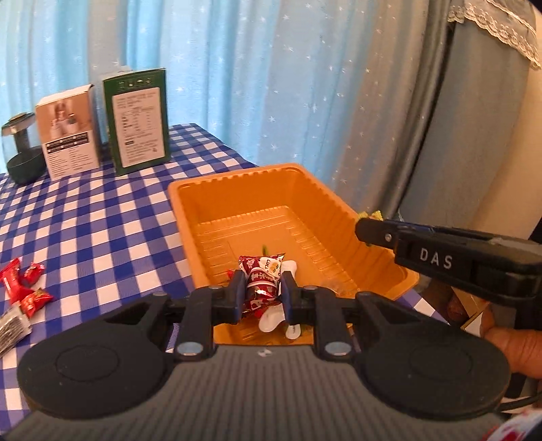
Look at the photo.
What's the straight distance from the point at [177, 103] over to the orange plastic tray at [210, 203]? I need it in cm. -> 50.7
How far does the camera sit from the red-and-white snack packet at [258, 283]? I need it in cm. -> 14.2
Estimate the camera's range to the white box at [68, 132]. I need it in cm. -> 40.3
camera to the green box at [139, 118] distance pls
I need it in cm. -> 42.2
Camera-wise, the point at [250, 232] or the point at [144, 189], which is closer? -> point at [250, 232]
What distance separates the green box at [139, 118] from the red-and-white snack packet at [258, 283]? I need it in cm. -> 43.1
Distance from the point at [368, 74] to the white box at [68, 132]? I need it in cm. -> 106.8
